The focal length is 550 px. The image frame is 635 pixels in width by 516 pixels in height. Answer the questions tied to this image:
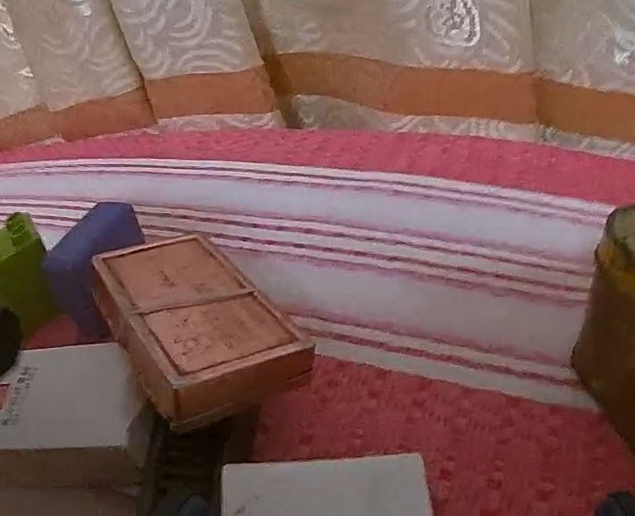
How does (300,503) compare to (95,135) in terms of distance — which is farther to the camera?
(95,135)

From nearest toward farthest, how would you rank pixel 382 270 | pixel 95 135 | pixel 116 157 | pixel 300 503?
pixel 300 503 → pixel 382 270 → pixel 116 157 → pixel 95 135

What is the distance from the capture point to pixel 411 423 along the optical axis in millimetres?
155

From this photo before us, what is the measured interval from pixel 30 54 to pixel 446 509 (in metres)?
0.400

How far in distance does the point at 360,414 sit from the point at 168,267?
77mm

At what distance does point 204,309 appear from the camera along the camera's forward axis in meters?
0.156

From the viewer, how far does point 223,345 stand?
14.4cm

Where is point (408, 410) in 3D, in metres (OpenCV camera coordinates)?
(0.027, 0.046, 0.158)

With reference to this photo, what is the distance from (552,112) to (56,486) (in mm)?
292

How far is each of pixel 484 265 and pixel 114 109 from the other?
284mm

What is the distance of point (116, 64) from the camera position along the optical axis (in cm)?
33.7

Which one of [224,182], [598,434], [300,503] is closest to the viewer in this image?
[300,503]

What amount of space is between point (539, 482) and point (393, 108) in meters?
0.233

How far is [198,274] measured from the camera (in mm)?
171

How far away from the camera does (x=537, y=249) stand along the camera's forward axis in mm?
211

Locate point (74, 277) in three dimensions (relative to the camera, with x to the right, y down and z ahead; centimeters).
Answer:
(-8.9, 0.4, 18.7)

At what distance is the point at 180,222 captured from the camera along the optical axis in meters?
0.267

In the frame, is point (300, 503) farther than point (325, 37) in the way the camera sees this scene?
No

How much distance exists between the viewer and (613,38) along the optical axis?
0.237m

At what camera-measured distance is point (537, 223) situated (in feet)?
0.738

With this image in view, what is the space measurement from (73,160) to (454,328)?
0.302m

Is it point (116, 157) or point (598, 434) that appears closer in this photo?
point (598, 434)

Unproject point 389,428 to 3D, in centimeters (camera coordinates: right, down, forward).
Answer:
(2.1, 5.0, 15.5)
